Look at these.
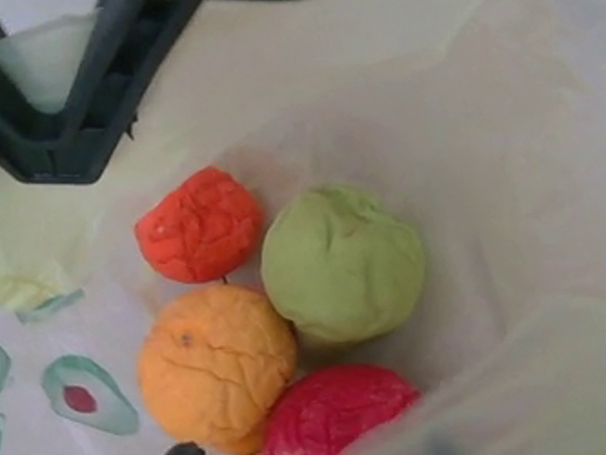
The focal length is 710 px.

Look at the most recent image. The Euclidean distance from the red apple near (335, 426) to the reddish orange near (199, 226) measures 124 millimetres.
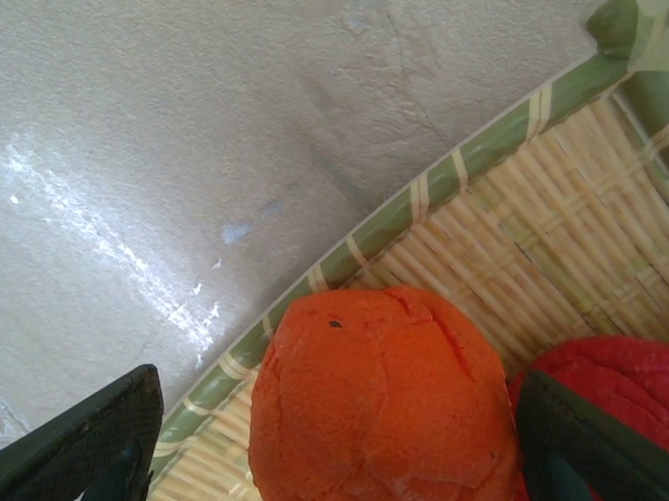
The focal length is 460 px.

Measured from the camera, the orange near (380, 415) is 78 millimetres away.
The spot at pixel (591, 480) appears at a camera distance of 68 millimetres.
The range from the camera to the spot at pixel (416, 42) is 113 millimetres.
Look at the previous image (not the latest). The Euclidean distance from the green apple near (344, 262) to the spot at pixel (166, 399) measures 89 millimetres.
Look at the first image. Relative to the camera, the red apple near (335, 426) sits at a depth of 258 millimetres.
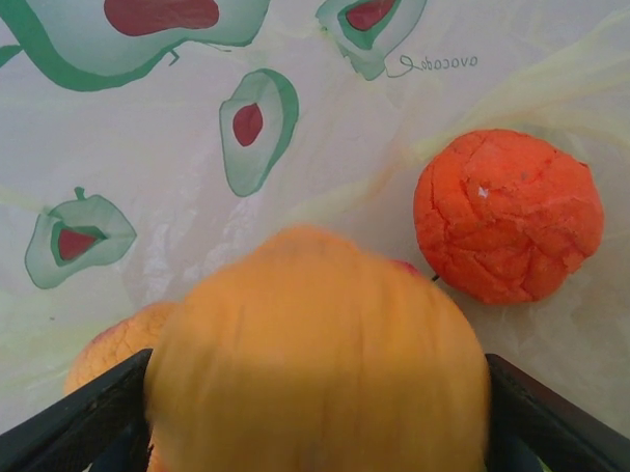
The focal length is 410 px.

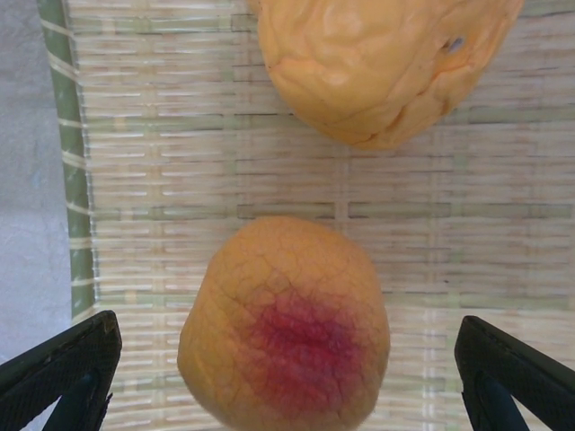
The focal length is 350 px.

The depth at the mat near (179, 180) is 137 millimetres.
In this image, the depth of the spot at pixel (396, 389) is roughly 140 millimetres.
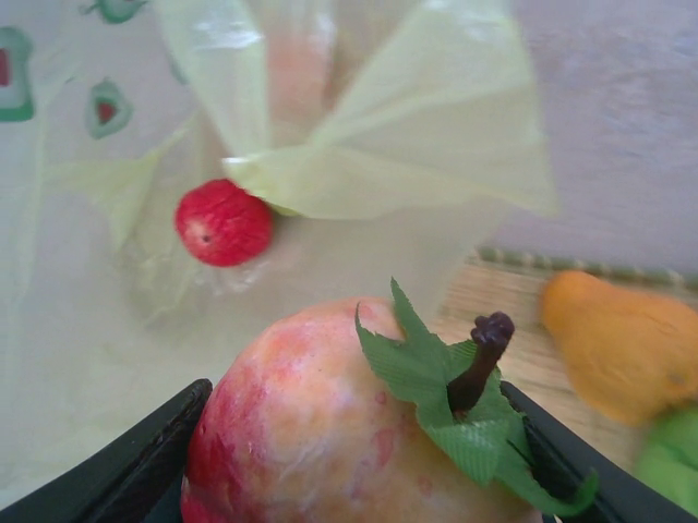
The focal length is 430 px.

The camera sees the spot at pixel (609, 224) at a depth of 275 millimetres.
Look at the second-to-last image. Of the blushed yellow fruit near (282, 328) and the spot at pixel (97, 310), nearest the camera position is the blushed yellow fruit near (282, 328).
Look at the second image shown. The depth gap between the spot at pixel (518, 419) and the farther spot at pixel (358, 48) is 24 millimetres.
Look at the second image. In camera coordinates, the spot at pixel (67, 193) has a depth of 119 millimetres.
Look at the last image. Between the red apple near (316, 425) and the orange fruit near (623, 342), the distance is 181 millimetres.
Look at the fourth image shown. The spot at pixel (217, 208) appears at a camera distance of 138 millimetres.
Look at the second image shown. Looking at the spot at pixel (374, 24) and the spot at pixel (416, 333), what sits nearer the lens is the spot at pixel (416, 333).
